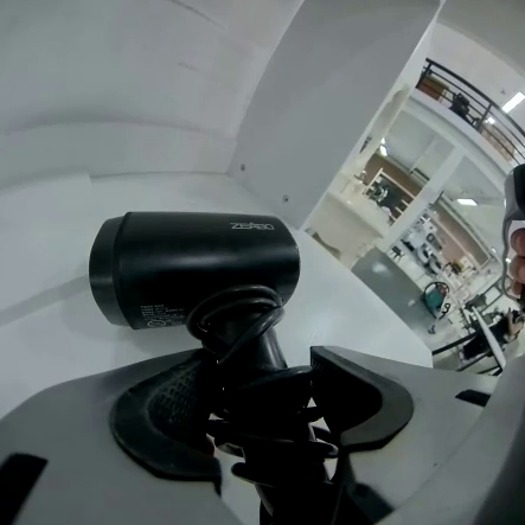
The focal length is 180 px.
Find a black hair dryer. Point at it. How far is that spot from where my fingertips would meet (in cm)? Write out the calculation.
Where the fingertips would meet: at (270, 344), depth ≈ 11.0 cm
Black hair dryer: at (198, 270), depth ≈ 9.8 cm
Ahead = object depth − fingertip depth = 9.8 − 11.0 = -1.2 cm
Right of the fingertips ≈ -4.1 cm
Down from the fingertips ≈ -4.9 cm
Total distance = √(ahead² + right² + down²) = √((-1.2)² + (-4.1)² + (-4.9)²) = 6.5 cm
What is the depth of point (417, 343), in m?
0.249
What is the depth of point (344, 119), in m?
0.220
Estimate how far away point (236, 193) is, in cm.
34.3
